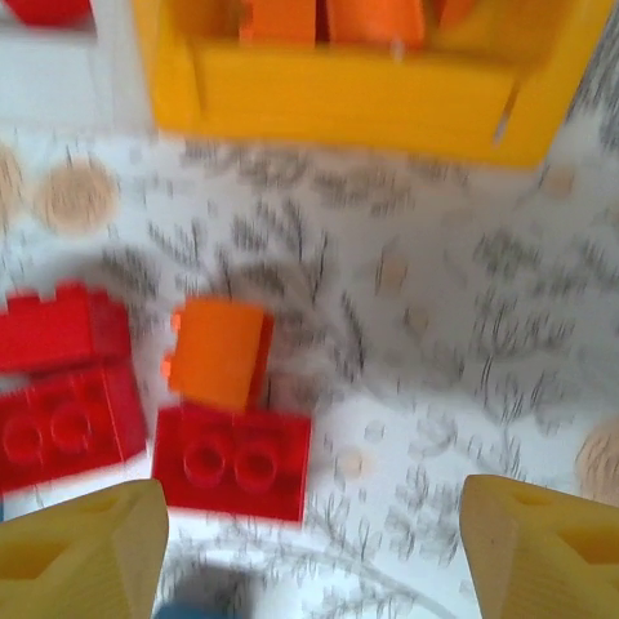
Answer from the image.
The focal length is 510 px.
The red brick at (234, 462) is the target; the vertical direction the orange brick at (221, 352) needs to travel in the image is down.
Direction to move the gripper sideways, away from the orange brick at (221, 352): right.
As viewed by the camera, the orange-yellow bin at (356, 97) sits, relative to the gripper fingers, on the right.
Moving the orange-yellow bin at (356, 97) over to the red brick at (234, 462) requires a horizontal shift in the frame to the left.
